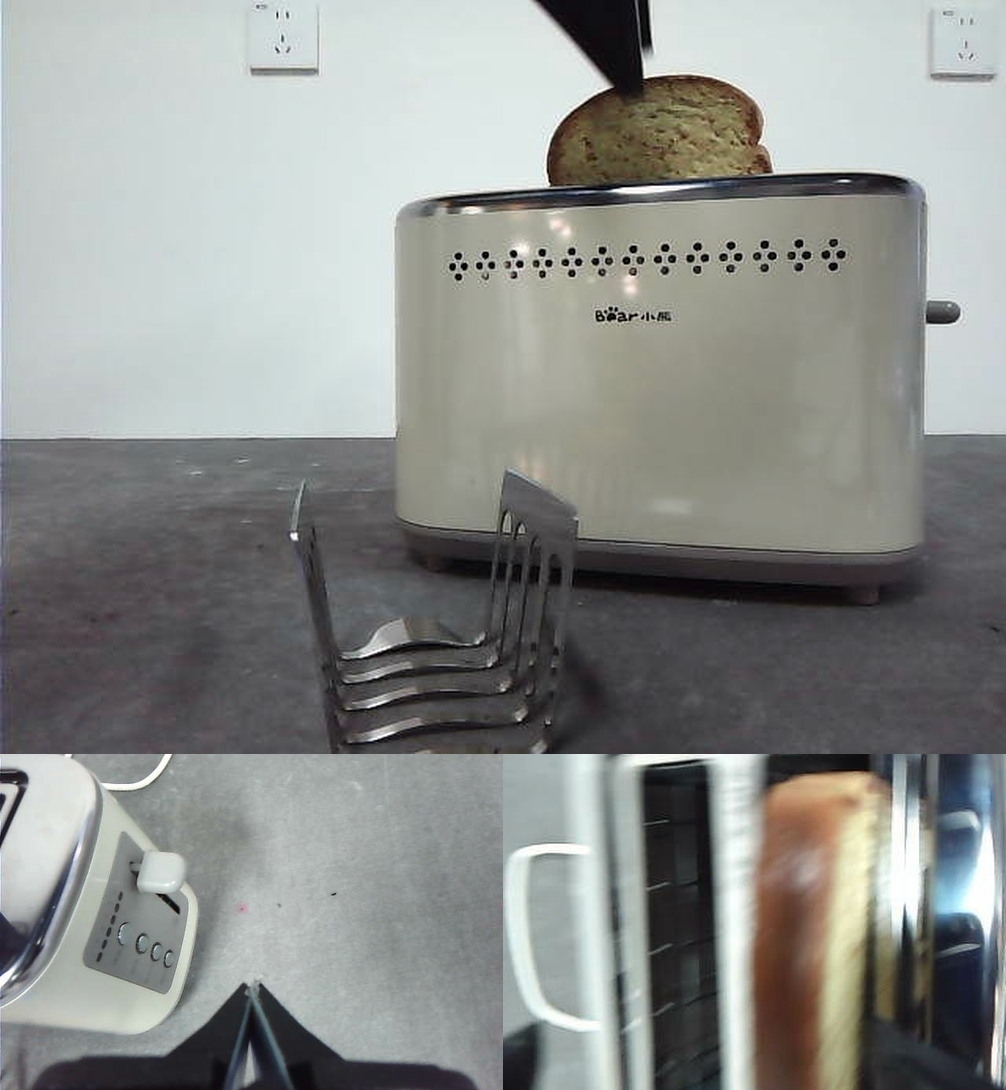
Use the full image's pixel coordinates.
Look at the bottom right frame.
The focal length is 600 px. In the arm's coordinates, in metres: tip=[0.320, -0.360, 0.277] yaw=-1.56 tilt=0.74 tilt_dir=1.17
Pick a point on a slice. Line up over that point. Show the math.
Slice: pixel (814, 972)
Spot straight below the gripper: (787, 1031)
Error right in the picture ≈ 0.007 m
Error up in the picture ≈ 0.016 m
Picture right, in the arm's axes = (cos(yaw), sin(yaw)) = (cos(-1.56), sin(-1.56)) = (0.011, -1.000)
Picture up, in the arm's axes = (-sin(yaw), cos(yaw)) = (1.000, 0.011)
Move = error right · picture right + error up · picture up = 0.007 · (0.011, -1.000) + 0.016 · (1.000, 0.011) = (0.016, -0.007) m
New position = tip + move = (0.320, -0.360) + (0.016, -0.007) = (0.336, -0.367) m
Distance to move = √(0.016² + (-0.007)²) = 0.017 m
Lined up before the move (within 0.02 m)? 0.017 < 0.02, so yes
